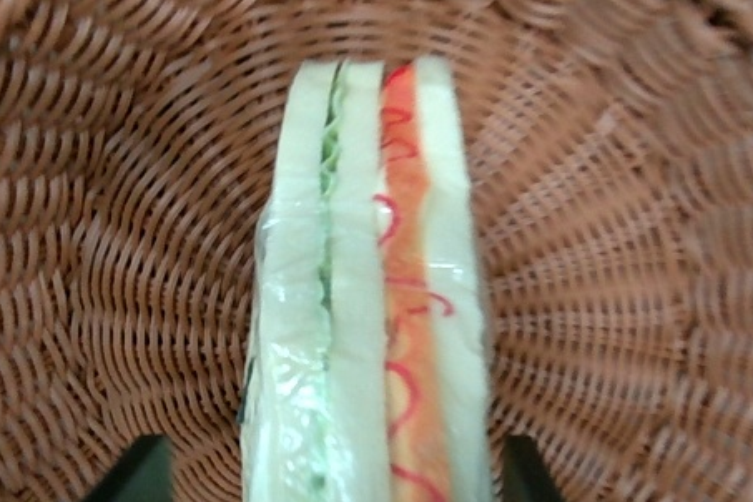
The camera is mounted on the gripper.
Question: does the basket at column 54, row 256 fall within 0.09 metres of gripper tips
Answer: No.

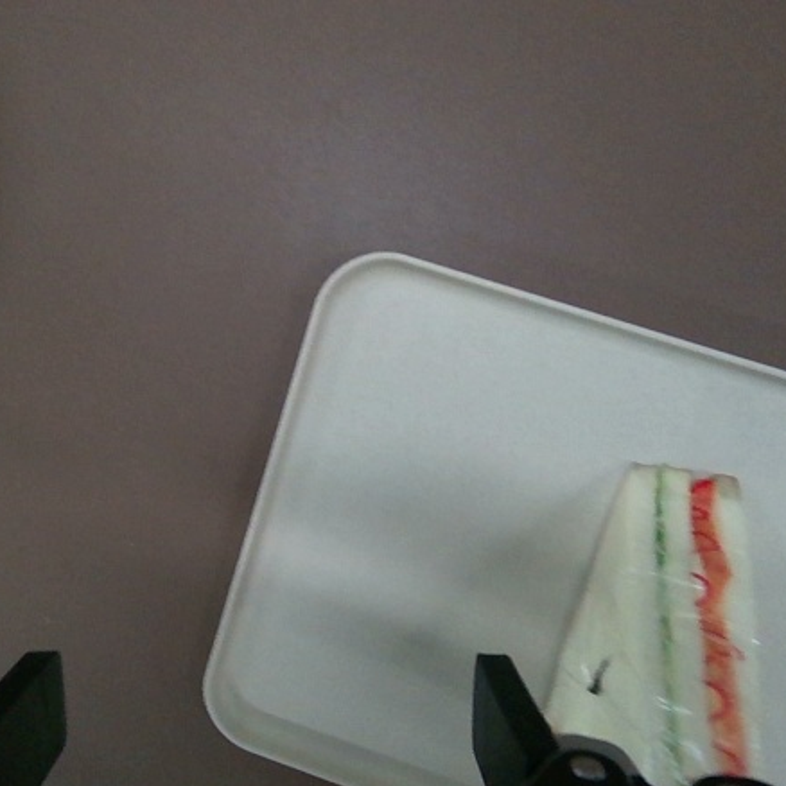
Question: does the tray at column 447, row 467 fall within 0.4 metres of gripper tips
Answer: Yes.

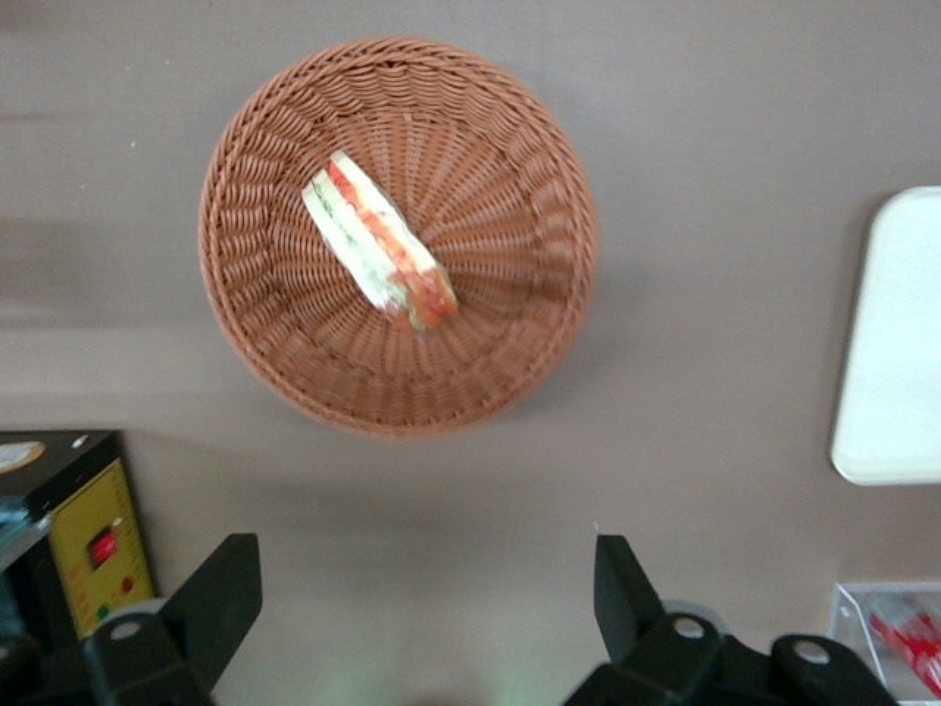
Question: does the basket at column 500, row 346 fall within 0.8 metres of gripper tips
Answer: Yes.

